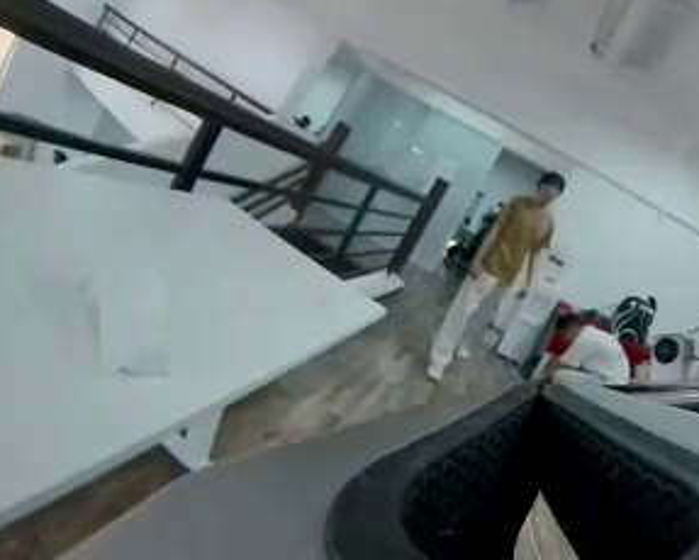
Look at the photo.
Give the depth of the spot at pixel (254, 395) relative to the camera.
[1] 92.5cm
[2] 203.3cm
2
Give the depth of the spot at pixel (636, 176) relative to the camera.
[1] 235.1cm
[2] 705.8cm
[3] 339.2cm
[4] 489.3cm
3
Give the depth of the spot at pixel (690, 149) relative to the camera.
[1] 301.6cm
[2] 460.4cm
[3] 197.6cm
1
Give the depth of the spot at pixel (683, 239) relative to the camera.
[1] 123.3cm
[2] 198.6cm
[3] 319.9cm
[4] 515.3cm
3
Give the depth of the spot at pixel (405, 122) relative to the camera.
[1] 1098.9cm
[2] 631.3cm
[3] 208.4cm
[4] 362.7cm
2
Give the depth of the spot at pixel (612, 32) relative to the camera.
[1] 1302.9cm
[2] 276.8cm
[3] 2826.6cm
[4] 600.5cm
2
